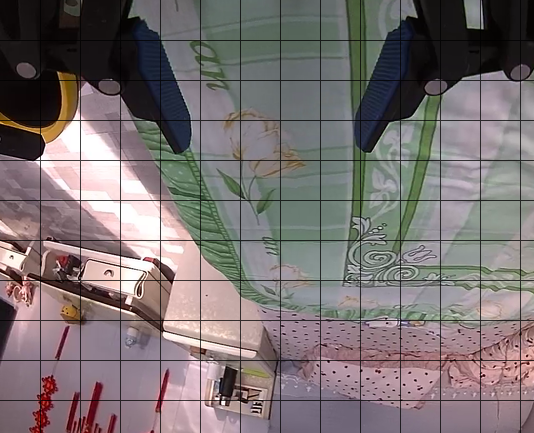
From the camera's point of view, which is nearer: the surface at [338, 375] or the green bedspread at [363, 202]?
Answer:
green bedspread at [363, 202]
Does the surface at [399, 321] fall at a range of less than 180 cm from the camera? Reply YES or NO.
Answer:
YES
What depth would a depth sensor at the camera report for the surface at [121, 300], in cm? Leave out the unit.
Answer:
202
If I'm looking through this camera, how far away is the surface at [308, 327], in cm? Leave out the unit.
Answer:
120
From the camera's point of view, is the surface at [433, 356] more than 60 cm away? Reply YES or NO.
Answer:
YES
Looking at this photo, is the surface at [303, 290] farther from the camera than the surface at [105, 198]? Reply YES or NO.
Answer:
NO
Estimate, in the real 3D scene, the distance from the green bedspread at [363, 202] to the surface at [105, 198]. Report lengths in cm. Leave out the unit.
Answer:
155
